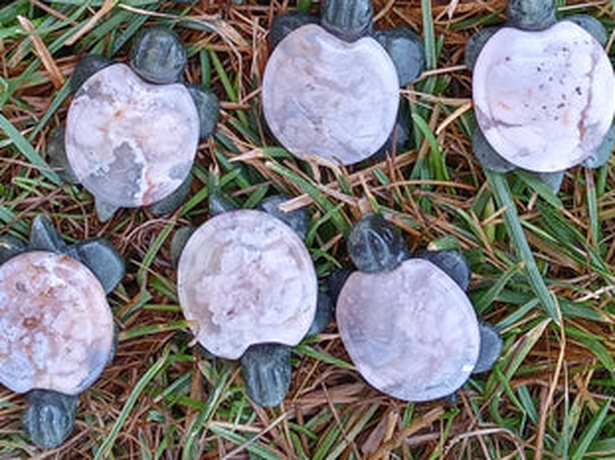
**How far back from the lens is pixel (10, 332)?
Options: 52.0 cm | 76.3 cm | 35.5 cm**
35.5 cm

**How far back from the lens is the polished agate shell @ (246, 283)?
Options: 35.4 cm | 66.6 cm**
35.4 cm

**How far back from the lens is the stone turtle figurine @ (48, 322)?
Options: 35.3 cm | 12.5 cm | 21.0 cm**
35.3 cm

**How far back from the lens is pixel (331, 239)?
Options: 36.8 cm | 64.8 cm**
36.8 cm

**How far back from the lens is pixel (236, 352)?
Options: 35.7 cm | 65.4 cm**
35.7 cm

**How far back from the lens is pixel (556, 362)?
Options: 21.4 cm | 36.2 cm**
36.2 cm

